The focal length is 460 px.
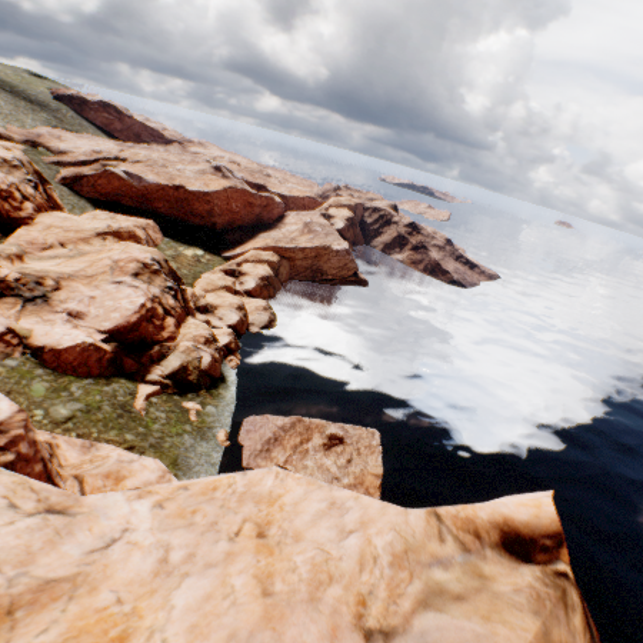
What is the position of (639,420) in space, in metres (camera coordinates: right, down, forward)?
(46.37, 14.50, 63.37)

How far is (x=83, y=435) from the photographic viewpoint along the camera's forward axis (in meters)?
34.8

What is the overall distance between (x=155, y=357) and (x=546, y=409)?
1950 inches

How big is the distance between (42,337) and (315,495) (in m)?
36.1

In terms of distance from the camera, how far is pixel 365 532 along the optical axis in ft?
35.5

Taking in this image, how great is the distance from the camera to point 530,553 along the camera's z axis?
1174cm

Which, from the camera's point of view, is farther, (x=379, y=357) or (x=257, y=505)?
(x=379, y=357)

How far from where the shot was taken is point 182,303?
51.8m

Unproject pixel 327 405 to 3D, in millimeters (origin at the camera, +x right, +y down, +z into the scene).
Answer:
(904, 9119, 50105)

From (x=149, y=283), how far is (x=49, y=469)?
113 ft

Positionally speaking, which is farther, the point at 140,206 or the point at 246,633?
the point at 140,206

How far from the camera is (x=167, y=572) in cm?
932

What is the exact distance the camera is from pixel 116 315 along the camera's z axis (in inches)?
1715

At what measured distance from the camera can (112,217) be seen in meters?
65.0

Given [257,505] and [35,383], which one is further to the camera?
[35,383]

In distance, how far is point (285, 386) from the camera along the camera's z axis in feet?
169

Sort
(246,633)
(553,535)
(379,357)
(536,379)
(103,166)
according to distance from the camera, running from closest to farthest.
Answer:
1. (246,633)
2. (553,535)
3. (379,357)
4. (536,379)
5. (103,166)

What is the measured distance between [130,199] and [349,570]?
261 ft

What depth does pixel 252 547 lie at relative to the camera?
33.6 feet

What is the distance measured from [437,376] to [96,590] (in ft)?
188

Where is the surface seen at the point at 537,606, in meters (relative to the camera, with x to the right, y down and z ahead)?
(5.13, 6.71, 10.53)

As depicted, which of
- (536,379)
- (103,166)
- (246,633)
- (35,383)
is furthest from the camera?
(103,166)

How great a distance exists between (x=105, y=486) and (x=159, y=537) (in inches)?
727
